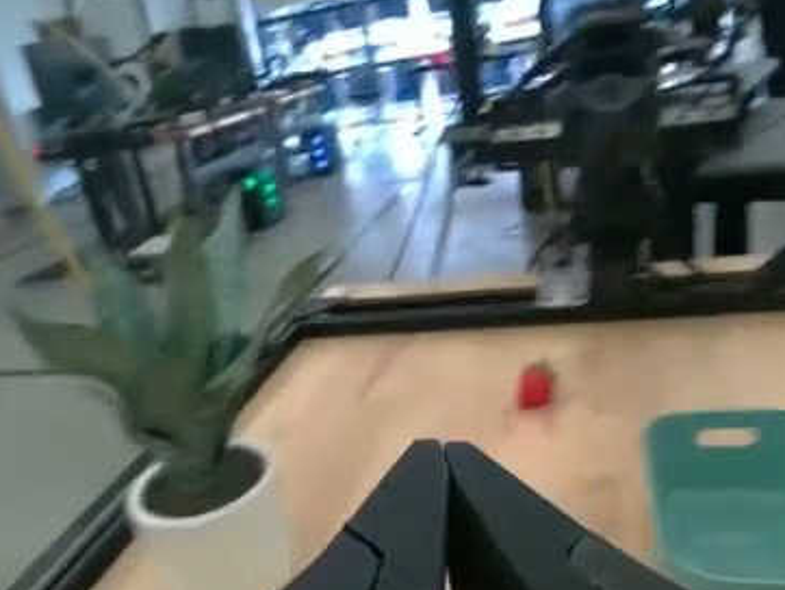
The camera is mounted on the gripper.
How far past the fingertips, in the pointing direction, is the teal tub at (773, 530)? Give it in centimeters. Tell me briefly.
About 25.9 centimetres.

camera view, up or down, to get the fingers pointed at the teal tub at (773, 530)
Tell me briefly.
Down, as the camera sees it.

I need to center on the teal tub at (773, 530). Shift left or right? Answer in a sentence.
I'm going with right.

